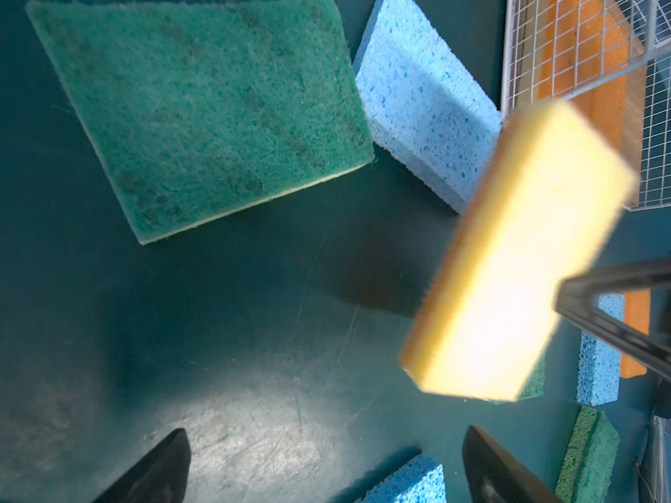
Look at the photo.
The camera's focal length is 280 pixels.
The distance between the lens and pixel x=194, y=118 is 10.4 cm.
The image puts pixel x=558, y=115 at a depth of 9.8 cm.
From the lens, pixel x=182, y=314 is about 11.7 cm away.
